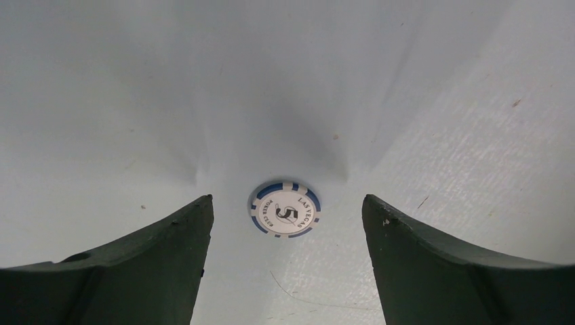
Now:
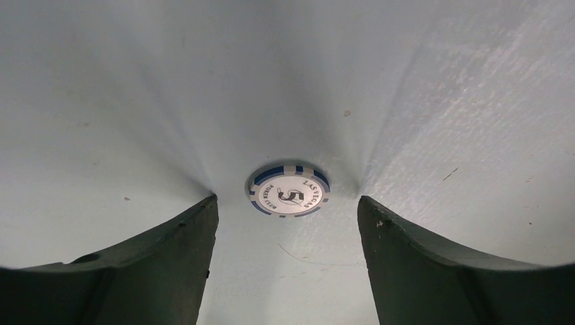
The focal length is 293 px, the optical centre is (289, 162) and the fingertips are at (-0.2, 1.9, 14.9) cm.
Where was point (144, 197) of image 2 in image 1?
[159, 207]
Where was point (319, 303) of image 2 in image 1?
out of view
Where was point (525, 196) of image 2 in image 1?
[493, 232]
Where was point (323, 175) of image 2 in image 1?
[316, 195]
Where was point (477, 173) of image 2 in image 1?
[446, 203]
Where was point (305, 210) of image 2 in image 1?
[298, 230]
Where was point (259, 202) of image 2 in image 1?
[259, 217]
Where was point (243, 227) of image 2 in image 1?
[240, 247]
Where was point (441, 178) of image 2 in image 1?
[416, 205]
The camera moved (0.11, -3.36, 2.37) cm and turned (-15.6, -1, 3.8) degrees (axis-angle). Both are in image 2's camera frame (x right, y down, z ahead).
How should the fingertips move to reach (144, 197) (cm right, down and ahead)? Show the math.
In image 1: (159, 207)
Lens distortion: small
With the camera's turn undone = (159, 207) rotated by (15.6, 1, -3.8) degrees = (167, 135)
Shift in y = 135 - 197 = -62 px
Pixels from centre = 135 - 162 = -27 px
Depth = (focal length * move down - pixels from centre * move ahead) / shift = (293 * (-3.36) - (-27) * 2.37) / (-62) = (-984.48 - (-63.99)) / (-62) = -920.49 / (-62) = 14.8 cm
Right of the camera = (x - centre x) * depth / focal length = (144 - 289) * 14.8 / 293 = -7.3 cm
Down from the camera = (y - centre y) * depth / focal length = (197 - 162) * 14.8 / 293 = 1.8 cm
Offset = (right, down, depth) - fingertips = (-7.3, 1.8, 14.8) - (-0.2, 1.9, 14.9) = (-7.1, -0.1, -0.1) cm
If I closed now, would that point be between the fingertips? no
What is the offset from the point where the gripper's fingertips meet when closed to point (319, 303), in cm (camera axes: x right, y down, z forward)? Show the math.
In image 1: out of view, so can't triangulate
Depth by eye: about 29.1 cm
Right of the camera = (x - centre x) * depth / focal length = (319 - 289) * 29.1 / 293 = 3.0 cm
Down from the camera = (y - centre y) * depth / focal length = (303 - 162) * 29.1 / 293 = 14.0 cm
Offset = (right, down, depth) - fingertips = (3.0, 14.0, 29.1) - (-0.2, 1.9, 14.9) = (3.2, 12.1, 14.2) cm
If I closed now, would that point be between the fingertips? no
